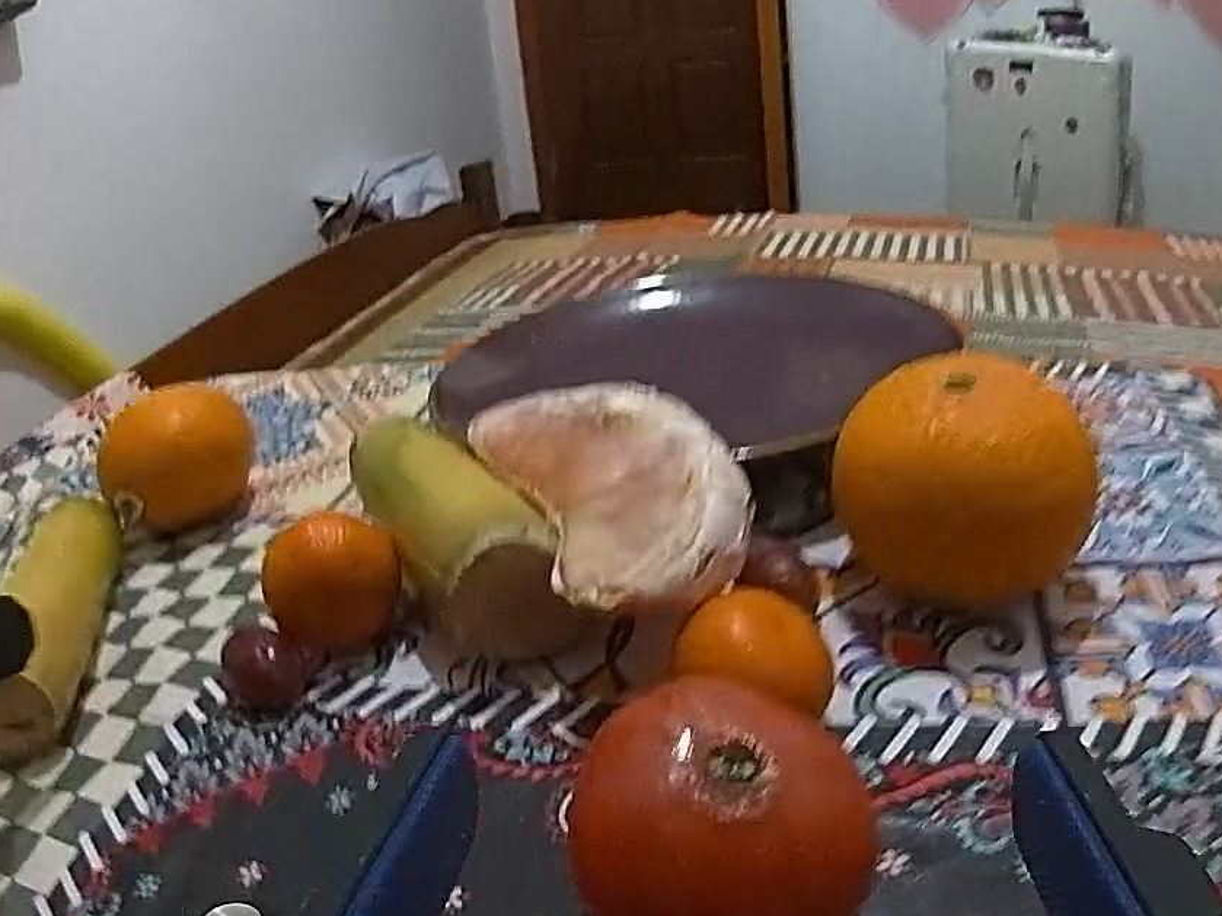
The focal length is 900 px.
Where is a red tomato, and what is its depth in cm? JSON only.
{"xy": [723, 832], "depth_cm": 11.6}
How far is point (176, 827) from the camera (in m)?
0.165
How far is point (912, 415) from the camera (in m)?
0.205
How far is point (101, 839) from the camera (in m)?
0.159
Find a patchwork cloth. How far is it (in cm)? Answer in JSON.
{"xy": [1174, 577], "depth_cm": 22.2}
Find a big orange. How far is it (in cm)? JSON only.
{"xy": [966, 478], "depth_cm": 19.4}
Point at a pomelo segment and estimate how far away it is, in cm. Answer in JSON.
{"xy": [621, 497], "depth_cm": 19.8}
